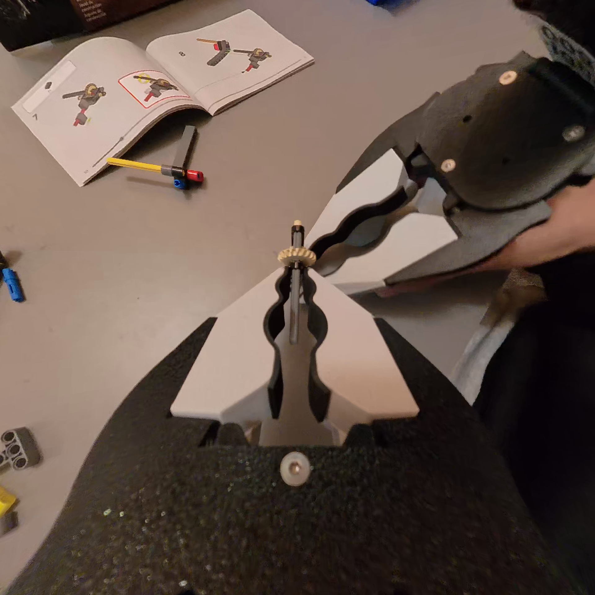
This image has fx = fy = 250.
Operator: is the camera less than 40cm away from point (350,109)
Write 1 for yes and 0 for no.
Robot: 1
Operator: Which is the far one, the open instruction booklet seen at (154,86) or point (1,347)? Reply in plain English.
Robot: That would be the open instruction booklet seen at (154,86).
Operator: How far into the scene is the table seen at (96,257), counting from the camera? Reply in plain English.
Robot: 18.1cm or so.
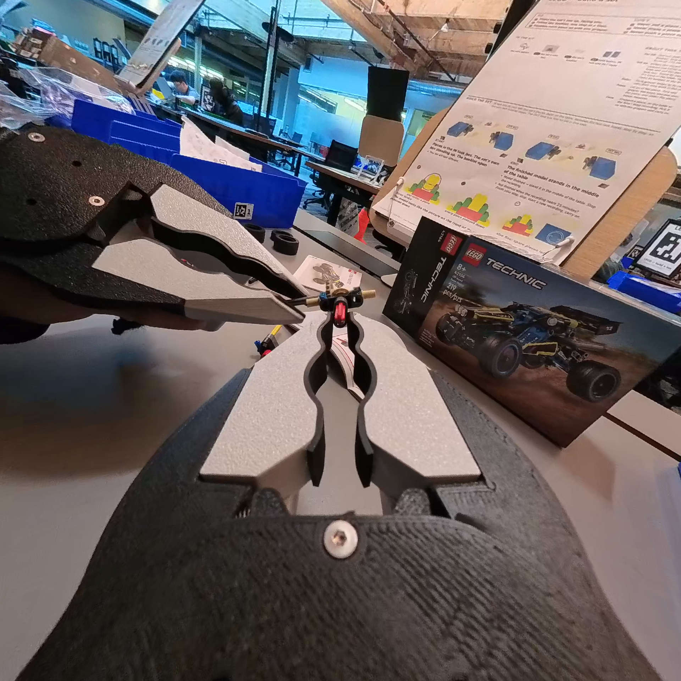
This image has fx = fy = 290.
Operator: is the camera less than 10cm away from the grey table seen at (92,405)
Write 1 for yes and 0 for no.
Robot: 0
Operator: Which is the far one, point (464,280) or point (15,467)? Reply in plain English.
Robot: That would be point (464,280).
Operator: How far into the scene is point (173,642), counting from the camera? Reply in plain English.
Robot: 3.9cm or so.
